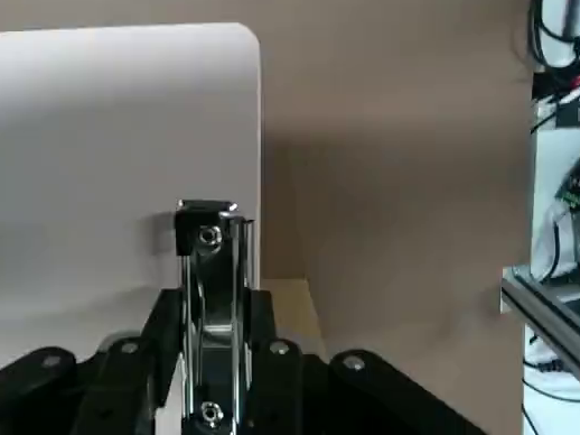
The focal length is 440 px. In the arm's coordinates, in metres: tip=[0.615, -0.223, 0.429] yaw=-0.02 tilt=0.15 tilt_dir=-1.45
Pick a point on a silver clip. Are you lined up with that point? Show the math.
Silver clip: at (209, 284)
Going straight down, the gripper lands at: (217, 313)
Error right in the image ≈ -0.002 m
Error up in the image ≈ 0.016 m
Image right, in the arm's axes = (cos(yaw), sin(yaw)) = (cos(-0.02), sin(-0.02)) = (1.000, -0.020)
Image up, in the arm's axes = (-sin(yaw), cos(yaw)) = (0.020, 1.000)
Move = error right × image right + error up × image up = -0.002 × (1.000, -0.020) + 0.016 × (0.020, 1.000) = (-0.002, 0.016) m
Goal = tip + move = (0.615, -0.223) + (-0.002, 0.016) = (0.613, -0.207) m
Distance to move = √((-0.002)² + 0.016²) = 0.016 m
Lined up (within 0.02 m)? 0.016 < 0.02, so yes
